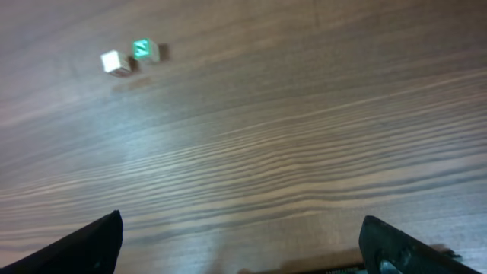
(1) The green-faced cube @ (146, 48) would end up on which side, left or right, if the picture were turned through 180°?
Solution: right
(2) Nudging the plain whitish cube @ (114, 58) so it sits nearer the image's vertical centre line means moving it which way, left or right?
Solution: right
